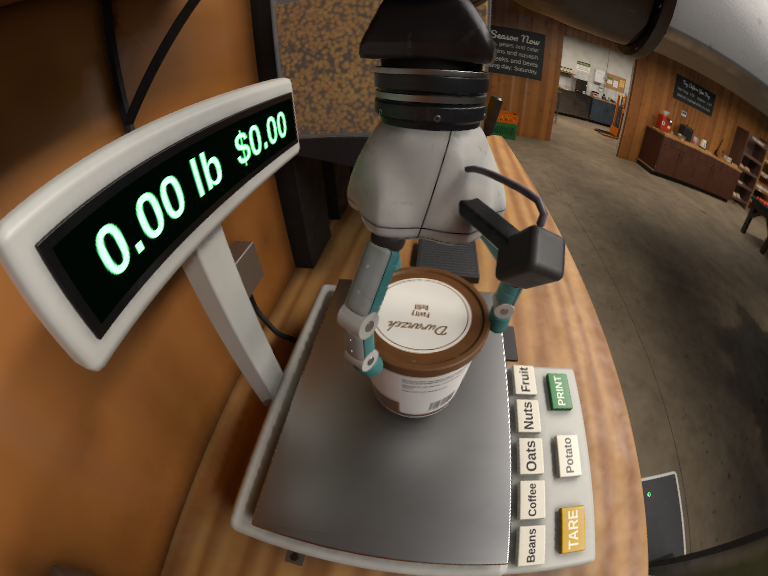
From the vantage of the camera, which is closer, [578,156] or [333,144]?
[333,144]

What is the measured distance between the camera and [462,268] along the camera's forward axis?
67.0 centimetres

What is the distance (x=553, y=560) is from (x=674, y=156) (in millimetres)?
7018

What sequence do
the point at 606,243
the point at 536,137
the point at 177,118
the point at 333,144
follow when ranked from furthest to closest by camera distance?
the point at 536,137, the point at 606,243, the point at 333,144, the point at 177,118

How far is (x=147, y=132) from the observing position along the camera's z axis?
12.1cm

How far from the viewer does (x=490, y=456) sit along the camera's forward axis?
0.916 feet

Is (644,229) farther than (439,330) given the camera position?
Yes

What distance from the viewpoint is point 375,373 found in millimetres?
214

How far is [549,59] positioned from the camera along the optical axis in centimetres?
392.5

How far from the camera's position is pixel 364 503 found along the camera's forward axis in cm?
25.0

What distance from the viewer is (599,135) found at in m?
6.221

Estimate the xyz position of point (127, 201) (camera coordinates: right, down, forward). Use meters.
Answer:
(-0.127, -0.043, 0.115)

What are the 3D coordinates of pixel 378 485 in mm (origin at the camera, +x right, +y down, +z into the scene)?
(-5, 192, 263)

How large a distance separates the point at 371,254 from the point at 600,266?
2.646 m

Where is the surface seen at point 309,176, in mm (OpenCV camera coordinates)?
(-156, -233, 616)

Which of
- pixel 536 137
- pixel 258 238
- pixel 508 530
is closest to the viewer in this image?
pixel 508 530

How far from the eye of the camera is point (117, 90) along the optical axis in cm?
18.2

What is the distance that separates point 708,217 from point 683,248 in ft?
7.402

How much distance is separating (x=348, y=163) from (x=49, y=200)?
0.475 metres

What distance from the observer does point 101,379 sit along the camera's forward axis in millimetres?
221

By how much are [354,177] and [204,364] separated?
0.391m

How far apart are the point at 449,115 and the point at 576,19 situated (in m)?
0.079

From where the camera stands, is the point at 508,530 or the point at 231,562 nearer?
the point at 508,530
